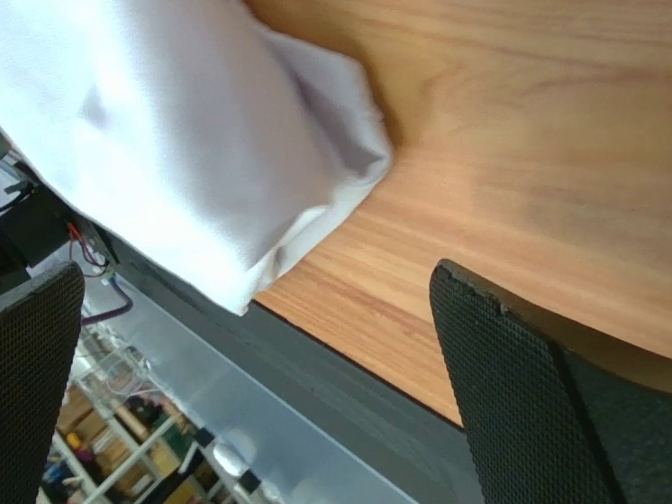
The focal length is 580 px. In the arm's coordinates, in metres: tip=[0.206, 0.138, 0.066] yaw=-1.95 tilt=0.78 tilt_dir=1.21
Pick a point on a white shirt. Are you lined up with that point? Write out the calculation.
White shirt: at (126, 88)
Where the gripper would land if lowered straight down: (379, 158)
Error right in the image: about -0.059 m
Error up in the image: about 0.018 m
Image right, in the arm's axes = (cos(yaw), sin(yaw)) = (cos(-1.95), sin(-1.95)) = (-0.370, -0.929)
Image up, in the arm's axes = (-sin(yaw), cos(yaw)) = (0.929, -0.370)
Move = error right * image right + error up * image up = -0.059 * (-0.370, -0.929) + 0.018 * (0.929, -0.370) = (0.039, 0.048) m
New position = tip + move = (0.206, 0.138) + (0.039, 0.048) = (0.245, 0.186) m
Length of the move = sqrt(0.039^2 + 0.048^2) = 0.062 m
Lined up (within 0.02 m)? 0.062 >= 0.02, so no
